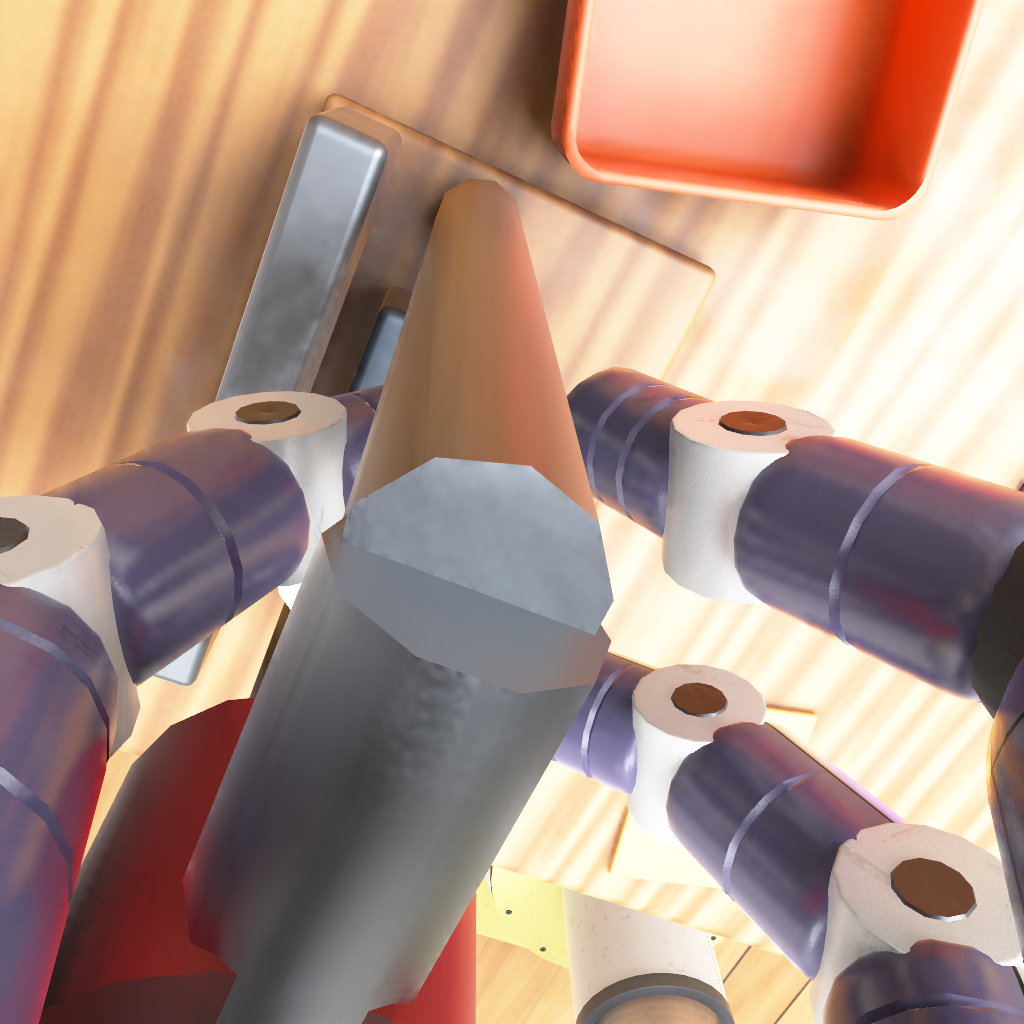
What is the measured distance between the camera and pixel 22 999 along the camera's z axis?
72mm

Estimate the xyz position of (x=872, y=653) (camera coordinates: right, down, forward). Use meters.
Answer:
(0.050, 0.020, 0.132)

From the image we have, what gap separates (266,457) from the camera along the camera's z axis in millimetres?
145

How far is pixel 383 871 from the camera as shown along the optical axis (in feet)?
0.25

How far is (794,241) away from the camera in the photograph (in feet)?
0.93

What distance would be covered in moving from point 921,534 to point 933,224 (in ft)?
0.65

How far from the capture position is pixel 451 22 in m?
0.26

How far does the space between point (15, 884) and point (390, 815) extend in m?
0.03

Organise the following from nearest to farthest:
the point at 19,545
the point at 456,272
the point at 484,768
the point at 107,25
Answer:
the point at 484,768, the point at 19,545, the point at 456,272, the point at 107,25

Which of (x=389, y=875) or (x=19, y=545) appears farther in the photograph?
(x=19, y=545)

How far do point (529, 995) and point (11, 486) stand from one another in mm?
1479

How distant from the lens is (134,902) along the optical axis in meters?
0.09

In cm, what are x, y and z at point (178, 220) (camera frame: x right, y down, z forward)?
(-9.7, -8.5, 27.7)

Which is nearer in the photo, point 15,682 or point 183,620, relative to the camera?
point 15,682

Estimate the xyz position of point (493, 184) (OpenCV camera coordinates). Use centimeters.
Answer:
(-0.5, -8.7, 25.4)

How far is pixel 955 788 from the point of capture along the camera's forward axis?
1.230 ft

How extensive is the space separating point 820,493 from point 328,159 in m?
0.13

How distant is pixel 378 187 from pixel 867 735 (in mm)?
274

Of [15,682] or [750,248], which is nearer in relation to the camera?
[15,682]

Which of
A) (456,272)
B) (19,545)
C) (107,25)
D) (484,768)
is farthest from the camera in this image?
(107,25)

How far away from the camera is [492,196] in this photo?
230 mm

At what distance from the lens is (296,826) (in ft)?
0.25
